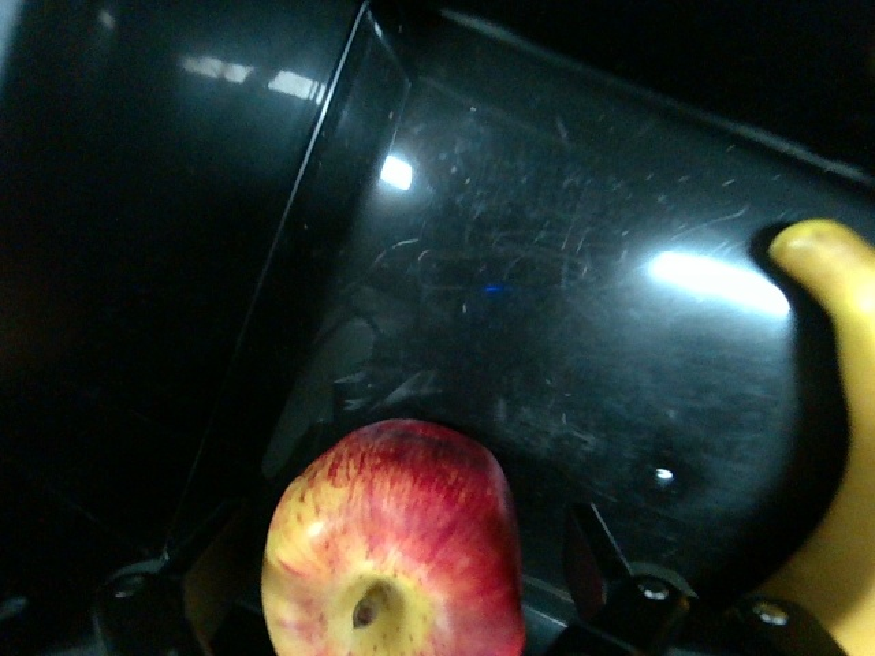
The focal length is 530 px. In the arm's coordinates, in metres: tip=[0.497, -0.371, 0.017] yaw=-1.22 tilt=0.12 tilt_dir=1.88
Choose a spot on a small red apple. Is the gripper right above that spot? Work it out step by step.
Small red apple: pixel (393, 543)
Where the gripper would land: (408, 534)
Error right in the picture ~ 0.006 m, ignoring height (the point only appears left of the landing spot because of the viewpoint)
Error up in the picture ~ 0.019 m
Picture right, in the arm's axes = (cos(yaw), sin(yaw)) = (cos(-1.22), sin(-1.22)) = (0.344, -0.939)
Picture up, in the arm's axes = (-sin(yaw), cos(yaw)) = (0.939, 0.344)
Move = error right * picture right + error up * picture up = 0.006 * (0.344, -0.939) + 0.019 * (0.939, 0.344) = (0.020, 0.001) m
New position = tip + move = (0.497, -0.371) + (0.020, 0.001) = (0.517, -0.370) m
Distance to move = sqrt(0.020**2 + 0.001**2) = 0.02002 m
Lined up (within 0.02 m)? 0.02002 >= 0.02, so no
